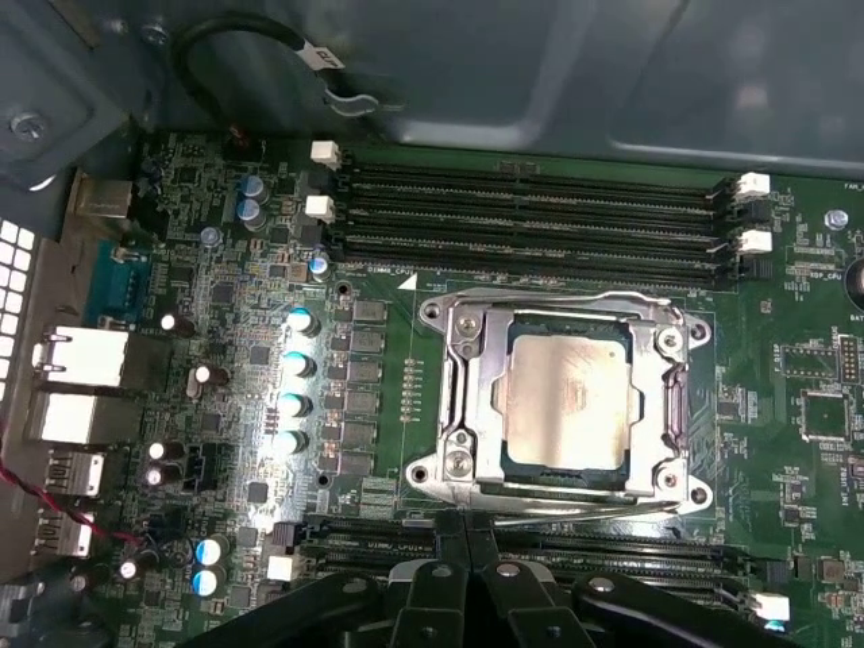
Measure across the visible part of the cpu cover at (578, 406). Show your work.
True size: about 8.2 cm
Opposite edges: (440, 404), (686, 408)
Apparent size = sqrt((686 - 440)^2 + (408 - 404)^2) = 246 px
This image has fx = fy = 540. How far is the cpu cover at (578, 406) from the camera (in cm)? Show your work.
Distance from the camera = focal length * true size / apparent size = 540 * 8.2 / 246 = 18.0 cm
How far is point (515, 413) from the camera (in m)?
0.18
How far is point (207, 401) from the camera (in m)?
0.18
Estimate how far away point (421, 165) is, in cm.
19.6
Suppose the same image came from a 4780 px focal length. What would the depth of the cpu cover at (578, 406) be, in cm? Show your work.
Distance from the camera = focal length * true size / apparent size = 4780 * 8.2 / 246 = 159.3 cm
